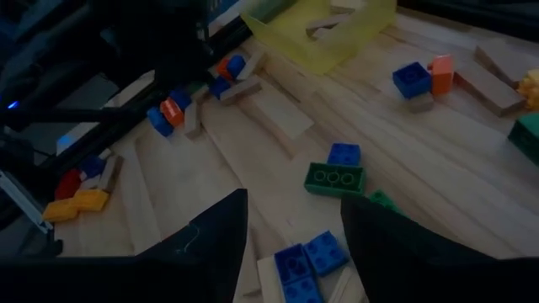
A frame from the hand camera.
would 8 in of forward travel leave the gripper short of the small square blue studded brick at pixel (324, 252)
No.
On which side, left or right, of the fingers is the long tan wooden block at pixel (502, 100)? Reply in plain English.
The answer is right.
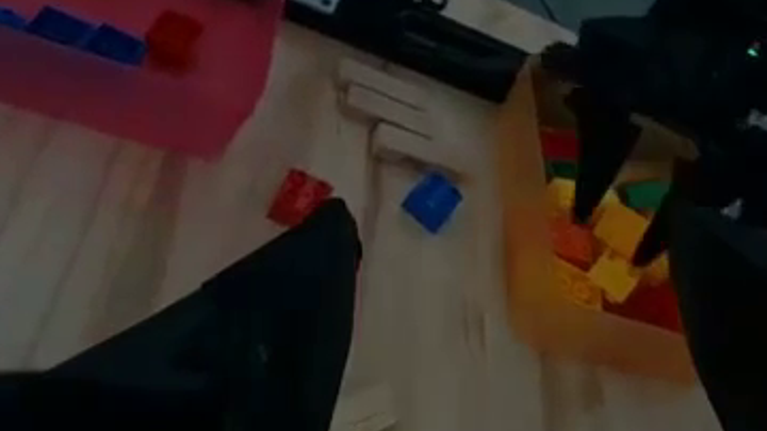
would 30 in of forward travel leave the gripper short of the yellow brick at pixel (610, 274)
No.
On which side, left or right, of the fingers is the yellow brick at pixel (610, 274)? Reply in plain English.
The answer is right.
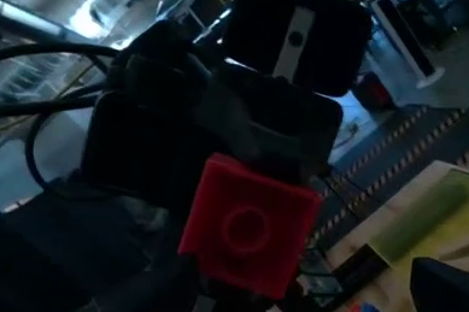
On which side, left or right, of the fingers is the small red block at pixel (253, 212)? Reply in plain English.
The answer is left.
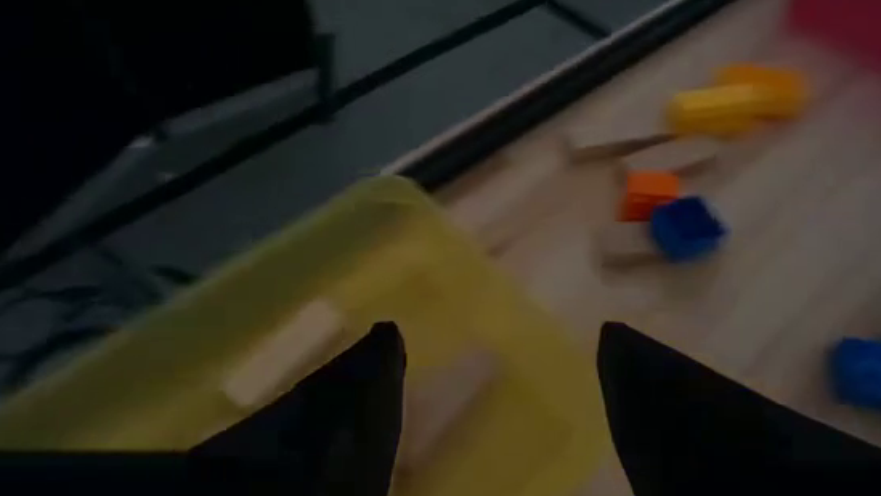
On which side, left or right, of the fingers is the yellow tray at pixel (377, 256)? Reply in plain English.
The answer is left.
